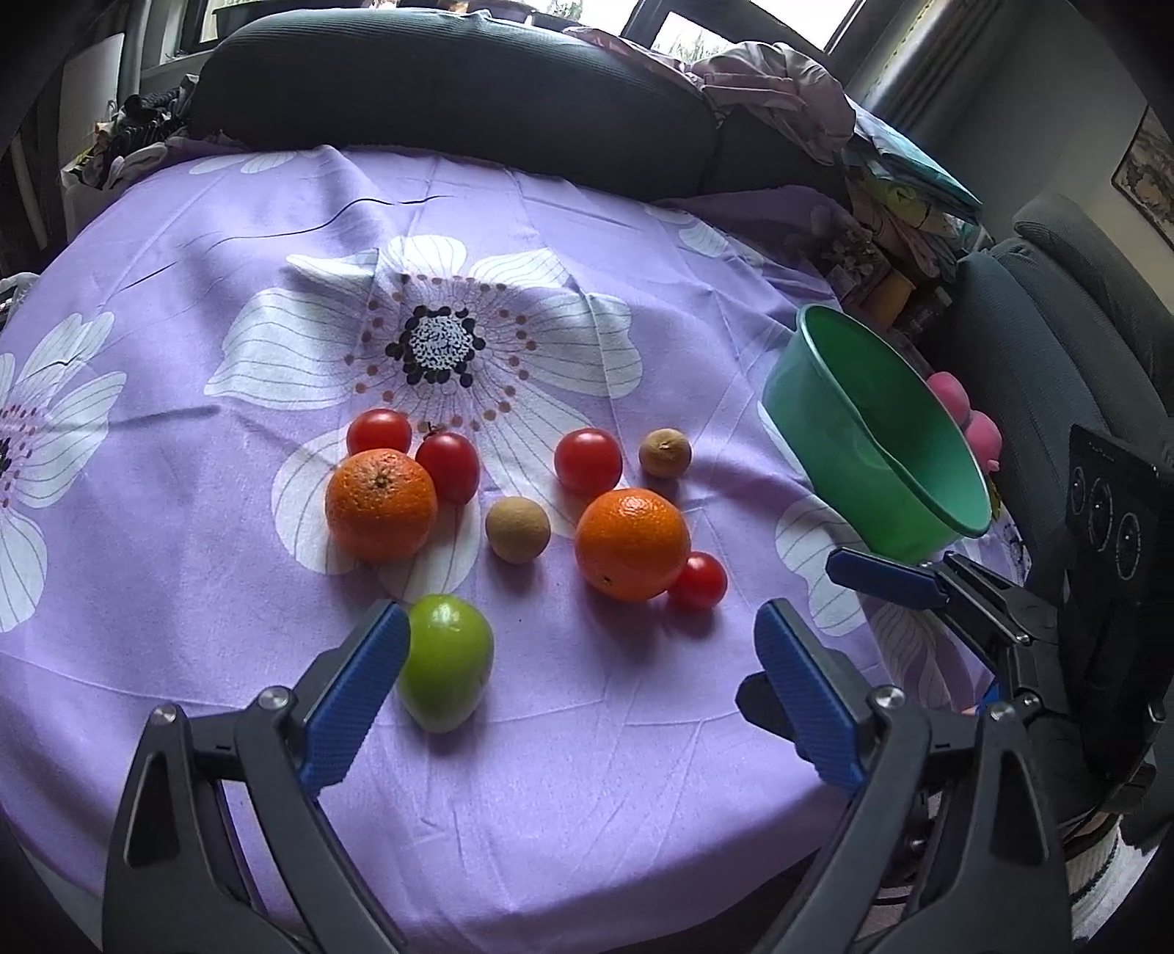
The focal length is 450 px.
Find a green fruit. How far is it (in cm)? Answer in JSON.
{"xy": [450, 657], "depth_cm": 12.2}
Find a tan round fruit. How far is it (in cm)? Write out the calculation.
Pixel: (515, 521)
Opposite edges: (518, 497), (518, 563)
Size in pixels = 563 - 497 = 66 px
Real size ≈ 2.7 cm
Depth = focal length · real size / size in pixels = 450 · 2.7 / 66 = 18.4 cm
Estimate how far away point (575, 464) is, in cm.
19.9
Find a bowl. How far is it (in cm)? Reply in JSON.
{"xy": [882, 419], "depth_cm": 35.0}
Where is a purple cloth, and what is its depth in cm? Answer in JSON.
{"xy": [442, 276], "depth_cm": 22.7}
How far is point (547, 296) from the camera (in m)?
0.247
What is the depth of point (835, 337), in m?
0.325
